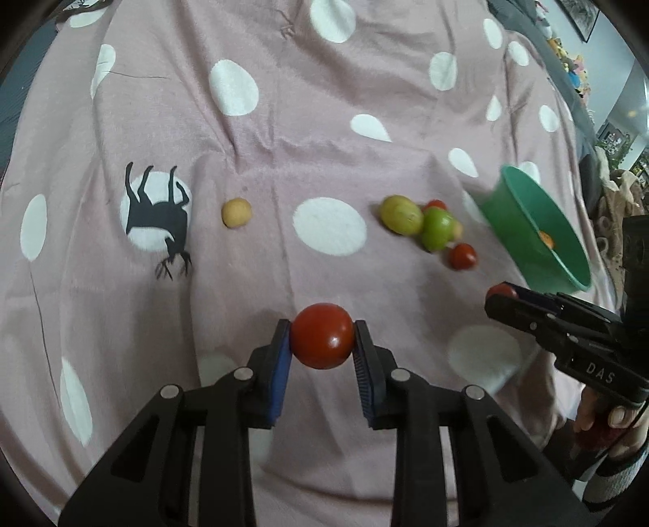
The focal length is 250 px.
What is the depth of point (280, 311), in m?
0.171
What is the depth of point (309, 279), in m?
0.192
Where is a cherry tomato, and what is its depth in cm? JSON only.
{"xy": [321, 330], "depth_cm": 10.2}
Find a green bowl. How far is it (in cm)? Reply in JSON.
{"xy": [519, 209], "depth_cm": 19.3}
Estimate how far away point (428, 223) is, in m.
0.217
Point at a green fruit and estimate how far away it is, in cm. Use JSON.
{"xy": [402, 216], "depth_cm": 21.9}
